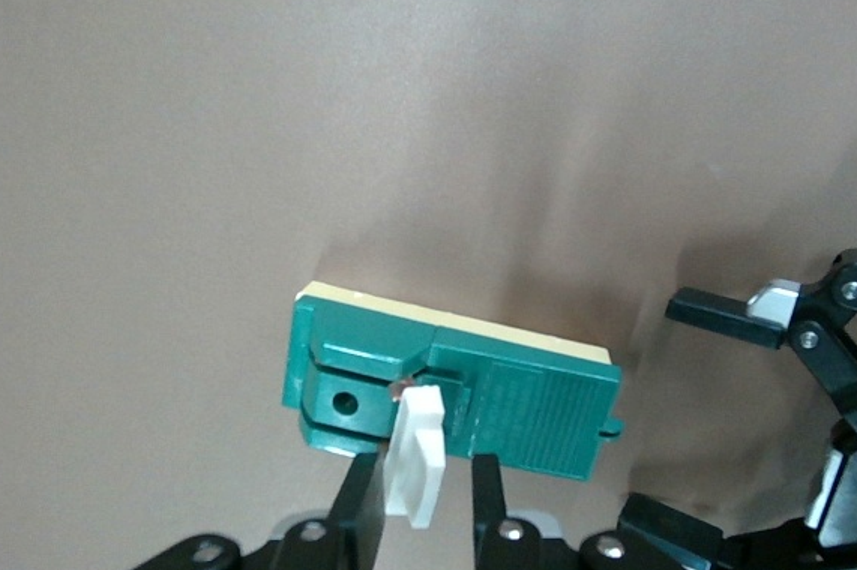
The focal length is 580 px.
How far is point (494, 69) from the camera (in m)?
0.197
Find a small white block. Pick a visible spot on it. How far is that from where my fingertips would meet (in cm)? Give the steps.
Where the fingertips would meet: at (424, 494), depth: about 16.4 cm
Small white block: at (414, 467), depth: about 15.8 cm
Forward = object depth - fingertip depth = 15.8 - 16.4 = -0.6 cm
Right of the fingertips: about -0.2 cm
Down from the fingertips: about -1.0 cm
Straight-line distance = sqrt(forward^2 + right^2 + down^2) = sqrt((-0.6)^2 + (-0.2)^2 + (-1.0)^2) = 1.2 cm
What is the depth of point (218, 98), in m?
0.208
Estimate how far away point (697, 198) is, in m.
0.203
